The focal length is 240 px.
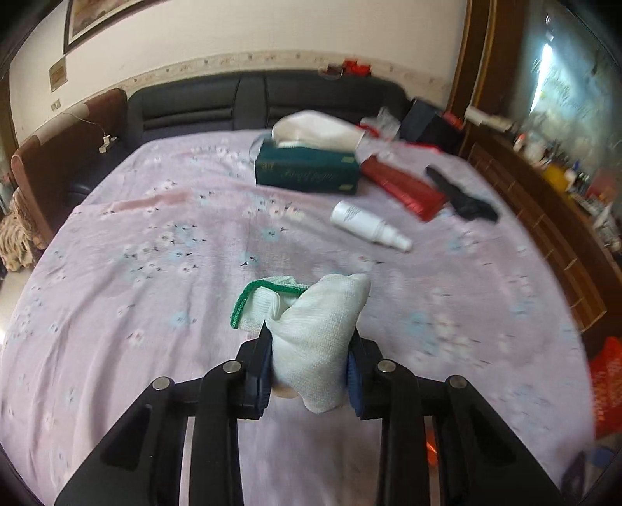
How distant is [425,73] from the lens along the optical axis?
109.0 cm

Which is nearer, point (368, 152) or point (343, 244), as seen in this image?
point (343, 244)

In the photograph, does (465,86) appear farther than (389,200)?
Yes

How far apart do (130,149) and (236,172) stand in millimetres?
1375

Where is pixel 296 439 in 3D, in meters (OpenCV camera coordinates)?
(-0.009, 0.128, 0.135)

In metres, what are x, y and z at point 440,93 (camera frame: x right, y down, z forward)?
(0.900, -1.137, 1.173)

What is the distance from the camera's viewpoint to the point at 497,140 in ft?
2.256

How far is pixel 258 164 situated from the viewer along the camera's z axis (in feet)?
0.980

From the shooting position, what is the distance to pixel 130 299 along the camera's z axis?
0.623ft

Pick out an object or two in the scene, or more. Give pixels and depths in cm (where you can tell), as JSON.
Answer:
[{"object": "dark headboard", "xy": [253, 101], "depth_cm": 106.6}, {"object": "white spray bottle", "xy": [369, 226], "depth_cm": 26.3}, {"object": "black toy pistol", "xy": [463, 197], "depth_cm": 34.7}, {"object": "purple flowered bedspread", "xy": [156, 273], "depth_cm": 21.7}, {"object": "green tissue box", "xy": [307, 173], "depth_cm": 30.5}, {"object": "green cuff", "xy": [264, 284]}]

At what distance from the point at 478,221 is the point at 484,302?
17.8 centimetres

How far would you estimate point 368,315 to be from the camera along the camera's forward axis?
0.690 ft

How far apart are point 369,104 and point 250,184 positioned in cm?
115.9

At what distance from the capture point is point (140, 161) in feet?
1.262

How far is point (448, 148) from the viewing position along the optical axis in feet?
3.386

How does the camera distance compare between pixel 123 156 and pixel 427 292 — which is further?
pixel 123 156

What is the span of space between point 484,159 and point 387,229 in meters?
1.006

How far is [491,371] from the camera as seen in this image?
169 millimetres
